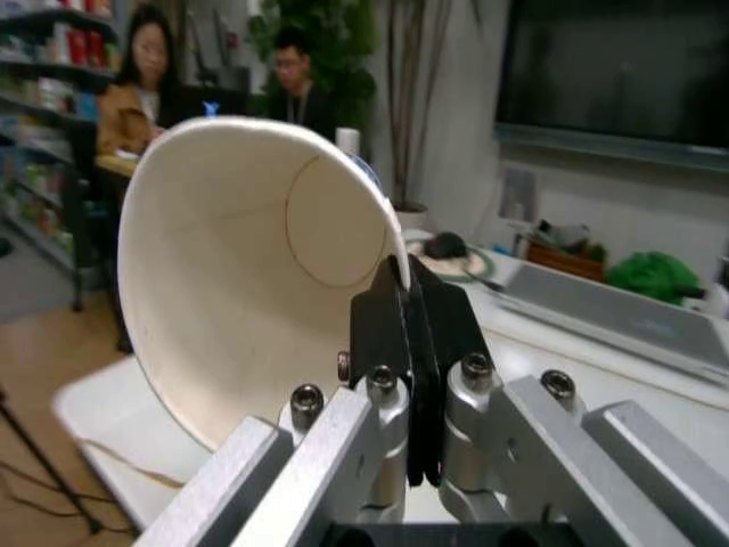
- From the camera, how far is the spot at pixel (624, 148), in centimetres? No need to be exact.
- 194 cm
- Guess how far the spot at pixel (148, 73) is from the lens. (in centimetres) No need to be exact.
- 171 cm
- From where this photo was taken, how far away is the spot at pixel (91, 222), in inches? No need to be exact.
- 69 in
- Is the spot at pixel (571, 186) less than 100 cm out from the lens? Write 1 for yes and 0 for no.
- 0
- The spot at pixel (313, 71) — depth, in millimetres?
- 2516 mm
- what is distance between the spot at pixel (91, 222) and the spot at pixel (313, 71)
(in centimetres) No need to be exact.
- 150 cm
